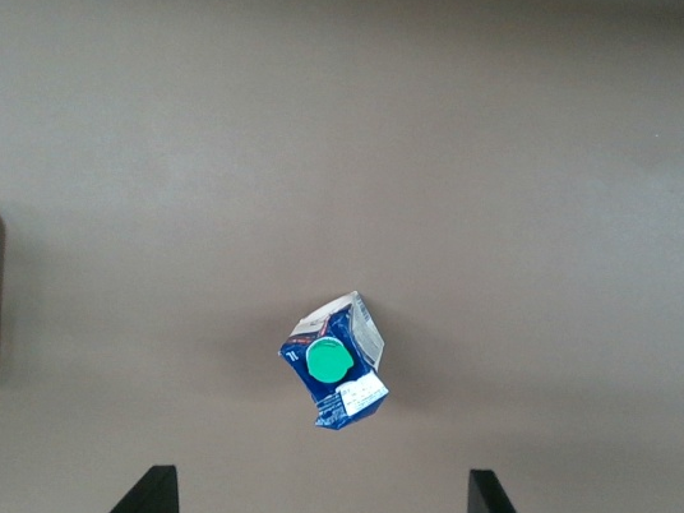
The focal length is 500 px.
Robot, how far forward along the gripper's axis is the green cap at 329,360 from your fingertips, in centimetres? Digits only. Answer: 20.8
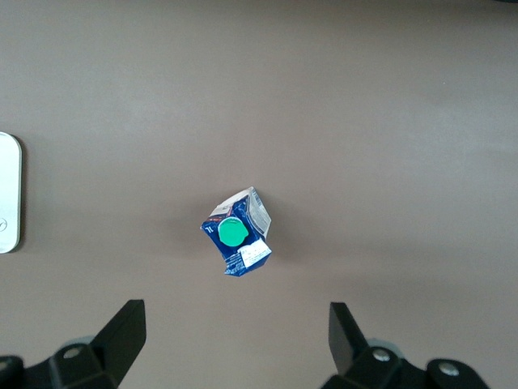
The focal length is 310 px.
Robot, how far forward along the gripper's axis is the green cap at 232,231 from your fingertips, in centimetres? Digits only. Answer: 20.4
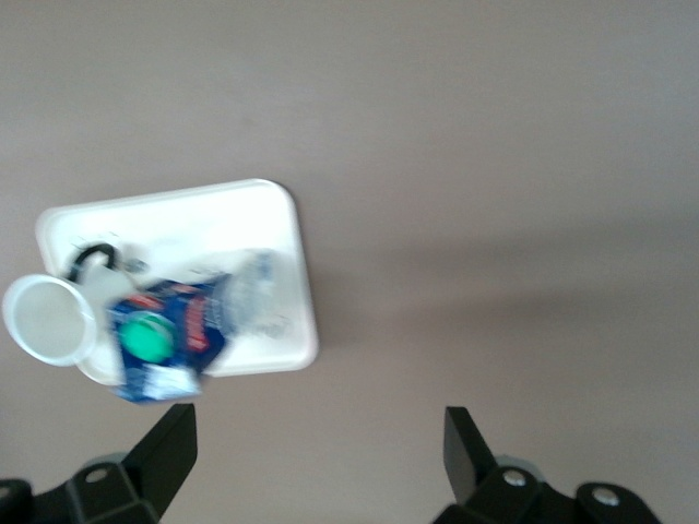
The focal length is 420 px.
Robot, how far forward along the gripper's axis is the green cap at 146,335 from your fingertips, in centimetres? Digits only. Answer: 12.7
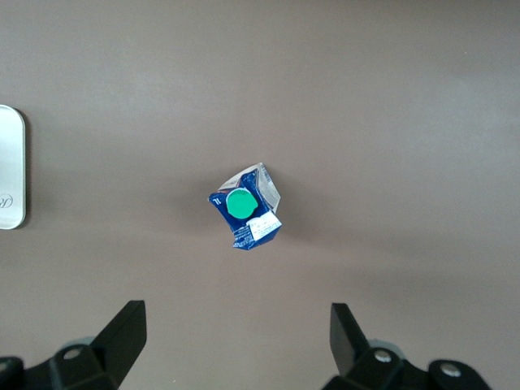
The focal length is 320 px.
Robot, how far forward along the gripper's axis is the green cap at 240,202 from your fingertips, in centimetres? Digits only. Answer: 19.3
